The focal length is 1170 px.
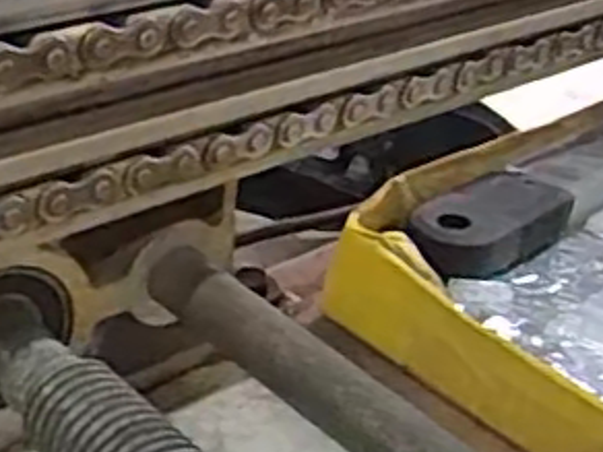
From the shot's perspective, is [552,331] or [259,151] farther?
[552,331]

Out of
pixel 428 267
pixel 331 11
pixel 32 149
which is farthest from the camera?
pixel 428 267

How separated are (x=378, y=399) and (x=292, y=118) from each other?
0.066 m

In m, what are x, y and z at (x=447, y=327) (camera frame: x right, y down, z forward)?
(0.033, 0.023, 0.266)

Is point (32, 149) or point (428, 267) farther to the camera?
point (428, 267)

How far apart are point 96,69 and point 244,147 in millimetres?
45

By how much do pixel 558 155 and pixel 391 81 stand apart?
0.087 metres

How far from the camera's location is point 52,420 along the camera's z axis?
0.721ft

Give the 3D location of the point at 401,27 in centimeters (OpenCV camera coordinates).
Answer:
(2.3, -4.5, 27.0)

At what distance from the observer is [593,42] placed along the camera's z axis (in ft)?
1.066

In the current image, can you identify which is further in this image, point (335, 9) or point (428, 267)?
point (428, 267)

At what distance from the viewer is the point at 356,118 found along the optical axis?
0.269 metres

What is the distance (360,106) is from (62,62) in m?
0.083

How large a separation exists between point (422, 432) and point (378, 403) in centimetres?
1.1

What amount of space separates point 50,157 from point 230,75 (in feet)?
0.139

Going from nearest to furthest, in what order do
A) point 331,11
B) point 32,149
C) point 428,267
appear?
point 32,149, point 331,11, point 428,267

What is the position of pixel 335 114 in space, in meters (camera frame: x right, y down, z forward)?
(0.008, -0.025, 0.263)

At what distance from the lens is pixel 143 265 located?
268 millimetres

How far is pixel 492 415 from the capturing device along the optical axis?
0.259m

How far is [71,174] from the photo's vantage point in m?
0.223

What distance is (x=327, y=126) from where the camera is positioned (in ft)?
0.860

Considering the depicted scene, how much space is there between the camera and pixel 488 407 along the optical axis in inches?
10.19

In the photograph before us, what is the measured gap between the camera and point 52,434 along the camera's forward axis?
0.218 m
